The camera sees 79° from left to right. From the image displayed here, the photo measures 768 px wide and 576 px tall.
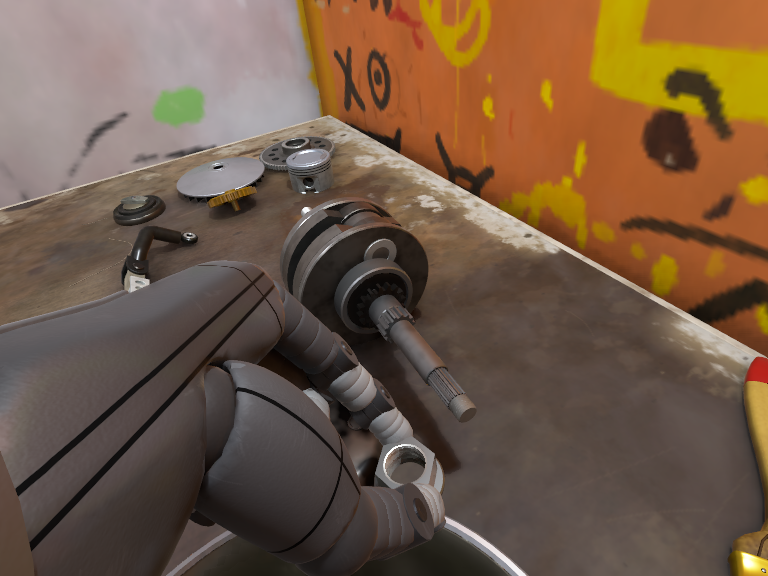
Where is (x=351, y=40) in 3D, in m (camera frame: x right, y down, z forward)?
(-0.049, -0.370, 0.692)

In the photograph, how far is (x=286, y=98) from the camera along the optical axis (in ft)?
2.804

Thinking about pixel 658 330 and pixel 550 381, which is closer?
pixel 550 381

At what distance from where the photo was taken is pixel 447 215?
50.7cm

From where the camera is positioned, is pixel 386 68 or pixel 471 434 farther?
pixel 386 68

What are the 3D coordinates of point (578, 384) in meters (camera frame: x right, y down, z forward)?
(0.132, 0.066, 0.314)

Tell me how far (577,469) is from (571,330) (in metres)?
0.117

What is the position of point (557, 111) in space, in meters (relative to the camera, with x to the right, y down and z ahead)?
(0.155, -0.158, 0.414)

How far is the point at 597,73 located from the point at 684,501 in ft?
1.011

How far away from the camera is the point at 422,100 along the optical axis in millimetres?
591

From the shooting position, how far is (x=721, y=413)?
0.938ft

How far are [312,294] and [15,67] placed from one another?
65.2 centimetres

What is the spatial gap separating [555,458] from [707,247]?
203 millimetres

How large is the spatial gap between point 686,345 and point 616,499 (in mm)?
141

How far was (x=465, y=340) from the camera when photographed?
1.171 feet

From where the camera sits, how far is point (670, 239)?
0.367m

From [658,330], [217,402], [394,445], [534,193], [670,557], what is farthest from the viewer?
[534,193]

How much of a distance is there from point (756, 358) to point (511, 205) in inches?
10.83

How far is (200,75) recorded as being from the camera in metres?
0.766

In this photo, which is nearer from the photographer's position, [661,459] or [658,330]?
[661,459]

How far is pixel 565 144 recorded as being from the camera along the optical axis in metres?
0.421

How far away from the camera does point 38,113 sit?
685 millimetres

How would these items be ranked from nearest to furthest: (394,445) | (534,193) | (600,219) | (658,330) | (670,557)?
(394,445) < (670,557) < (658,330) < (600,219) < (534,193)
